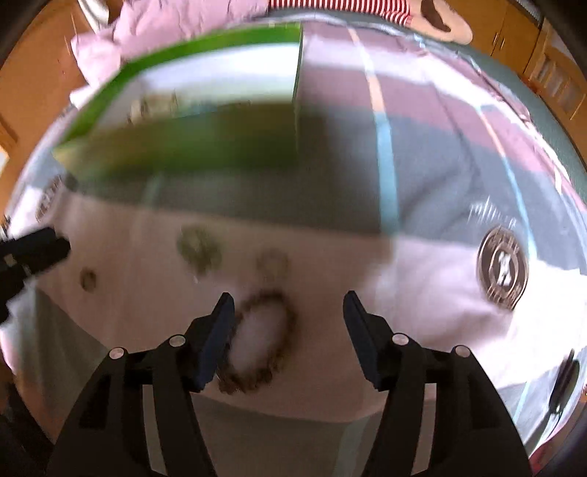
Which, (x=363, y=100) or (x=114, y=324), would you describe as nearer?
(x=114, y=324)

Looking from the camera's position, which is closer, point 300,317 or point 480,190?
point 300,317

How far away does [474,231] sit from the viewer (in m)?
0.155

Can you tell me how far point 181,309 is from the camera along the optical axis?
0.144 metres

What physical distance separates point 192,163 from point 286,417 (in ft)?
0.680

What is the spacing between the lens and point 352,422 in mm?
109

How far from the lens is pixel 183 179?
0.610 feet

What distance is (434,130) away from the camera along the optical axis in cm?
20.3

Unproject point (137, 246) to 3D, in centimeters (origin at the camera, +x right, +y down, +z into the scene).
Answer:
(-13.3, 0.6, 16.3)

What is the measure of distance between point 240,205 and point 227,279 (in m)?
0.058

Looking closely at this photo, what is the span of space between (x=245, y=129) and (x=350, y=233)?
10.5 centimetres

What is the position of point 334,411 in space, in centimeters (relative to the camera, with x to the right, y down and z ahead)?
(2.9, 11.2, 11.4)

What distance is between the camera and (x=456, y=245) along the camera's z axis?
0.152 m

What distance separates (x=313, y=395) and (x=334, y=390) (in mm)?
14

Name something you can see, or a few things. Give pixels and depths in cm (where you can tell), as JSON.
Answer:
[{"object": "brown bead bracelet", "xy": [256, 341]}, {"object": "box", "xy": [191, 121], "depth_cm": 12.9}]

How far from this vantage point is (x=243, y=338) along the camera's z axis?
13.6cm

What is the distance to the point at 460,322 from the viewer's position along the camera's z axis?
5.06 inches
